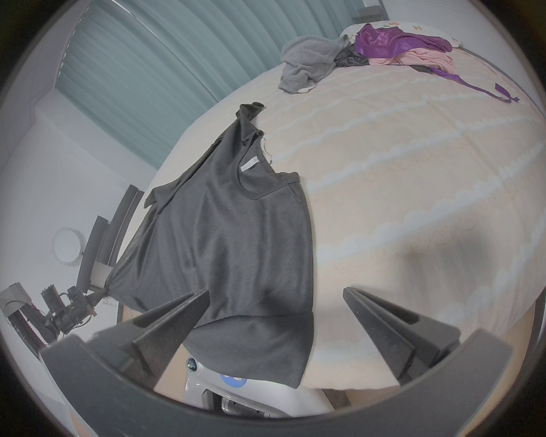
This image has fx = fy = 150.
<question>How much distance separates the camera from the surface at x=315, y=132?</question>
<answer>19.2 centimetres</answer>
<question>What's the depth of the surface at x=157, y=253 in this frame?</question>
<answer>27.6 centimetres</answer>
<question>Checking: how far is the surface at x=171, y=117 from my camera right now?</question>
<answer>131.5 centimetres</answer>
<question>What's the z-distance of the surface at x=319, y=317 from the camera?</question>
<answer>9.7 centimetres</answer>
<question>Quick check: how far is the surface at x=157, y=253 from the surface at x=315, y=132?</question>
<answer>39.1 centimetres</answer>
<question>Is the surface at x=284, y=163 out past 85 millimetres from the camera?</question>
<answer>yep</answer>
